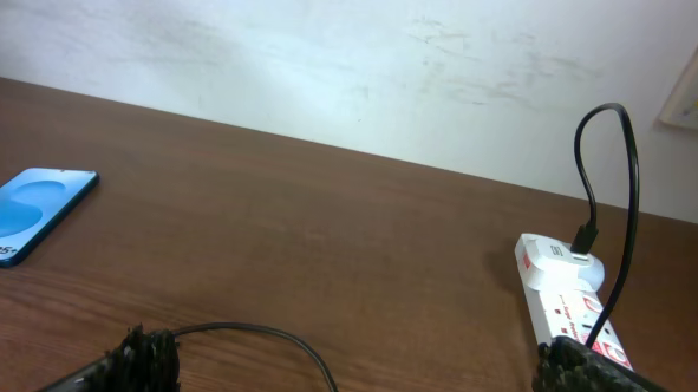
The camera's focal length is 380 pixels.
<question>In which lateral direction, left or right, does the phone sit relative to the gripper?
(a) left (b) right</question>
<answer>a</answer>
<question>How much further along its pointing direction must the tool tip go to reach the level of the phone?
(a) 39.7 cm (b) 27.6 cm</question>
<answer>b</answer>
